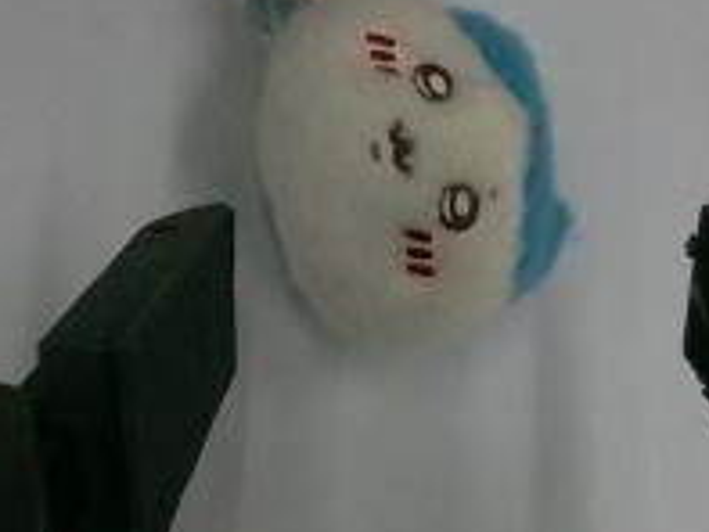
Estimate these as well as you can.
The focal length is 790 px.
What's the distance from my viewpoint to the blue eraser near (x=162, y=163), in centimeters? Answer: Not in the image
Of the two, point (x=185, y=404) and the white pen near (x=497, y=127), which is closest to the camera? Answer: No white pen visible
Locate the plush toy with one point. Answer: (x=412, y=167)
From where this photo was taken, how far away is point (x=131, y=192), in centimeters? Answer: 13.6
